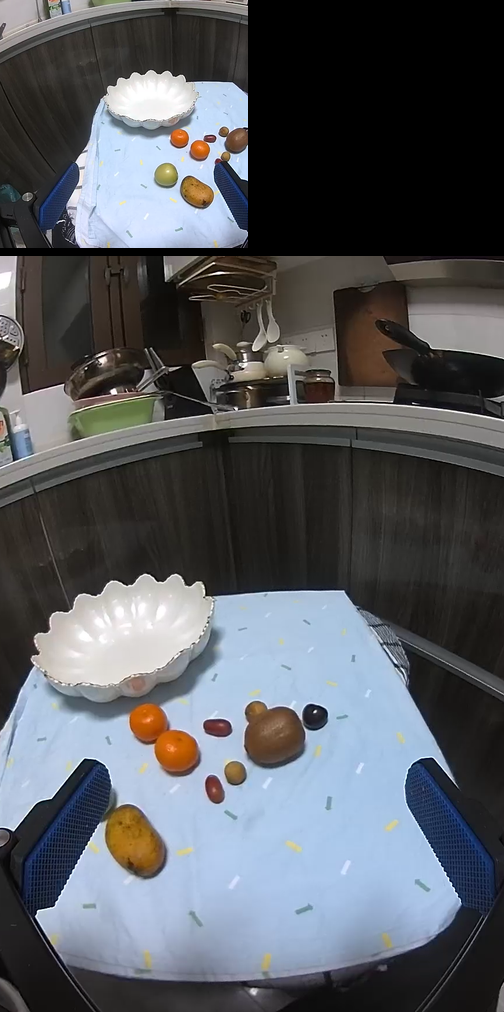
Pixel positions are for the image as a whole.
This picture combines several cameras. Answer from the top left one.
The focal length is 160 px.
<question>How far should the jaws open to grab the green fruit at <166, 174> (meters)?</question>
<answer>Approx. 0.047 metres.</answer>
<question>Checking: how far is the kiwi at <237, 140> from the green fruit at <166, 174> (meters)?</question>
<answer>Approx. 0.193 metres.</answer>
